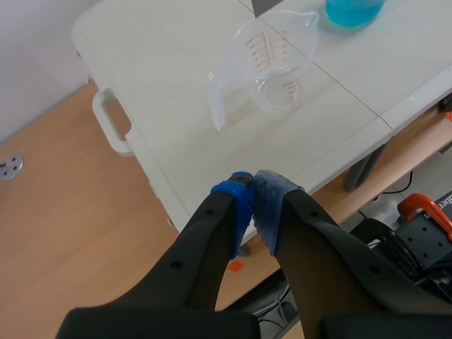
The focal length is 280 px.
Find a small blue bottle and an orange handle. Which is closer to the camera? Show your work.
Small blue bottle: pixel (350, 13), depth ~ 36.7 cm
Orange handle: pixel (417, 201), depth ~ 47.2 cm
Compare the depths: 36.7 < 47.2
Closer to the camera: small blue bottle
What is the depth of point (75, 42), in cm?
50.7
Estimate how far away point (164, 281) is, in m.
0.064
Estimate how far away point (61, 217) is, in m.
0.635
